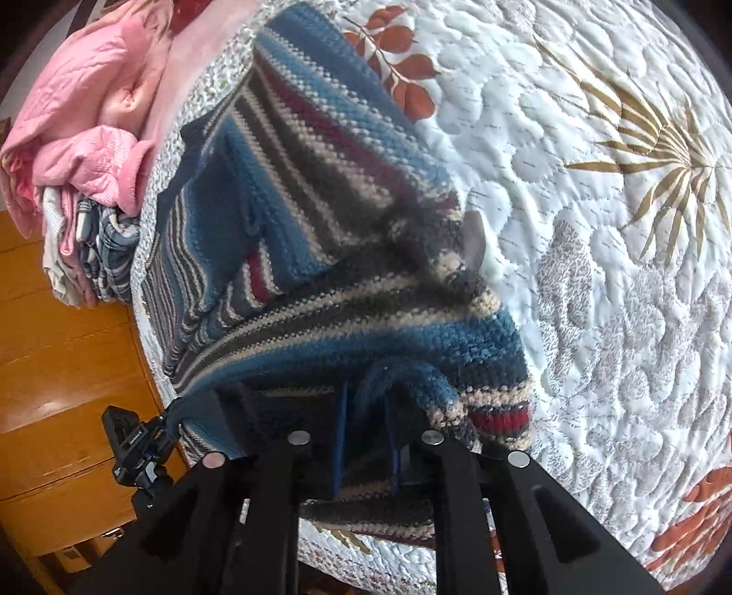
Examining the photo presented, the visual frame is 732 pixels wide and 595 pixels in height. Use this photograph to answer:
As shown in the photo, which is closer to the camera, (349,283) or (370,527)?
(370,527)

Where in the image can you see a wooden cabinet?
[54,389]

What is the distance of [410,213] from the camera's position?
10.5cm

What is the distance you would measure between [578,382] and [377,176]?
121 millimetres

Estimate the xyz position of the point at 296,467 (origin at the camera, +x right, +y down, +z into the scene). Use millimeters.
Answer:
(-20, 44, 68)

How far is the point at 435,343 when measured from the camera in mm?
114

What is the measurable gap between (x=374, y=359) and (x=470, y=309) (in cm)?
5.5

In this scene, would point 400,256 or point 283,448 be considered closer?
point 283,448

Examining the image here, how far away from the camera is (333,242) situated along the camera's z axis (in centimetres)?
12.5

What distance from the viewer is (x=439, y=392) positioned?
10.3 centimetres

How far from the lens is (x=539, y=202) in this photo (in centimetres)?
9.1

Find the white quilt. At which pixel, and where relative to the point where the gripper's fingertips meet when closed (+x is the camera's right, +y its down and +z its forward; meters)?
[595,229], offset (0.088, -0.069, -0.050)

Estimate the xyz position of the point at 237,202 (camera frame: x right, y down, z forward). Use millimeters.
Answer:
(-89, -76, 170)

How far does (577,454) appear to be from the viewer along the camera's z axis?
0.316 ft

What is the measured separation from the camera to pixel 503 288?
4.29 inches

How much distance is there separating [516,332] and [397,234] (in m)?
0.063

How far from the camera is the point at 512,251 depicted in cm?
10.4

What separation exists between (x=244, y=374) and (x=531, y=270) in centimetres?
22.1

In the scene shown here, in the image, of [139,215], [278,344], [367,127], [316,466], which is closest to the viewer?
[316,466]
